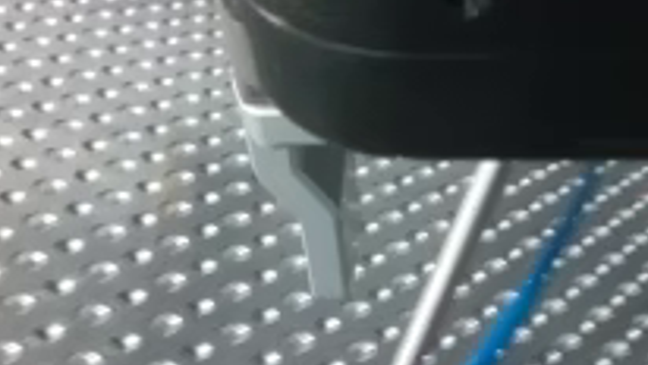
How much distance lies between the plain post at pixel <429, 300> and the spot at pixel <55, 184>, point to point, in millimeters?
Roughly 153 mm

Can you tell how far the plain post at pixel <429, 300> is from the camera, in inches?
Roughly 9.3 in

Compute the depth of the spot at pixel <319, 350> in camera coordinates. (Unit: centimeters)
Roughly 29.5 cm

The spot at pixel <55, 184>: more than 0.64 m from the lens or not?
No

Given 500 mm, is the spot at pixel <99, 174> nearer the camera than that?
Yes

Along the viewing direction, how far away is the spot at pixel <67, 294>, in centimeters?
Roughly 28.8 cm

